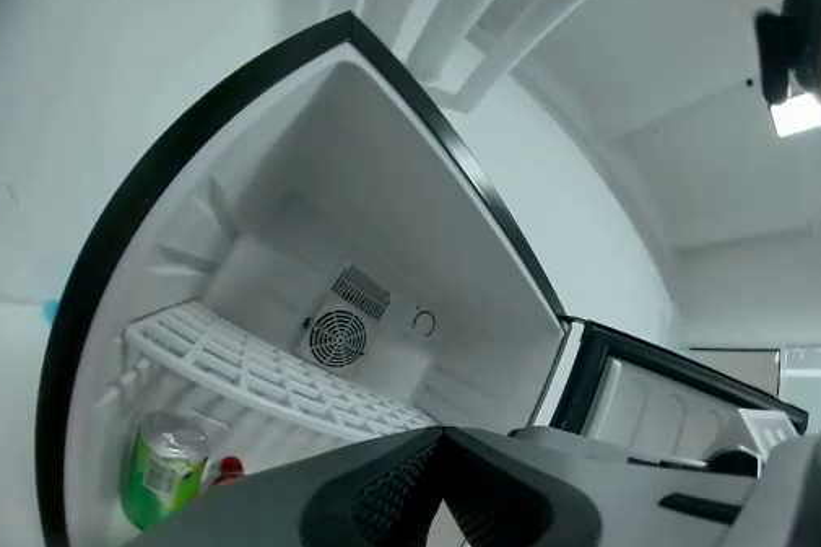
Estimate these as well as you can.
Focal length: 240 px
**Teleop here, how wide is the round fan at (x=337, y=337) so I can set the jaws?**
80 mm

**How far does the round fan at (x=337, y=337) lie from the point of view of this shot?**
326 mm

